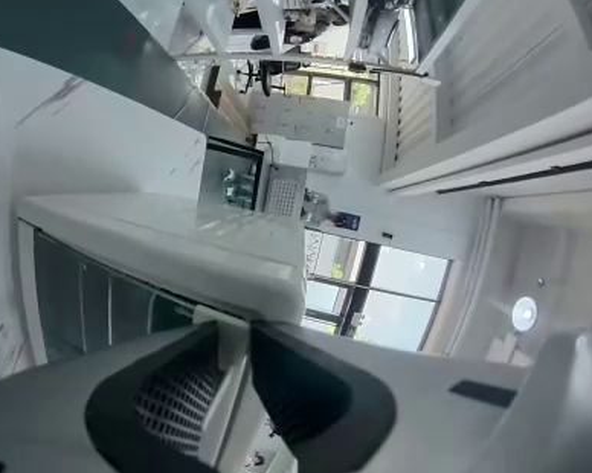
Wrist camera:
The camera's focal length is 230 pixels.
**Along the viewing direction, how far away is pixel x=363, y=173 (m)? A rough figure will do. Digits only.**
4.63

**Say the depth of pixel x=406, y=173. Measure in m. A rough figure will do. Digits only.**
3.37

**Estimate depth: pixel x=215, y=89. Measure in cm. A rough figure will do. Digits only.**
224

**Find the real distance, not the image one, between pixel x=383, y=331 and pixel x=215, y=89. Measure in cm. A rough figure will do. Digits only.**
562

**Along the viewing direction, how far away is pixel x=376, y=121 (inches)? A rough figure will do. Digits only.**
180

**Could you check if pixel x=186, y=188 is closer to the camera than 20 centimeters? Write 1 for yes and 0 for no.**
0

